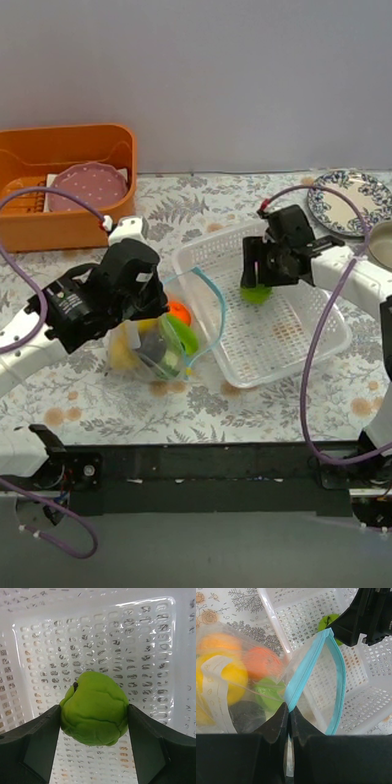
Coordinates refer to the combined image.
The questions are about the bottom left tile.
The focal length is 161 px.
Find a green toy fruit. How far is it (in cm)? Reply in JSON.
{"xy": [94, 708], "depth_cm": 13.0}
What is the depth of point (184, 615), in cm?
15.0
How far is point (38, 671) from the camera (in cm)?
20.8
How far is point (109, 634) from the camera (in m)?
0.172
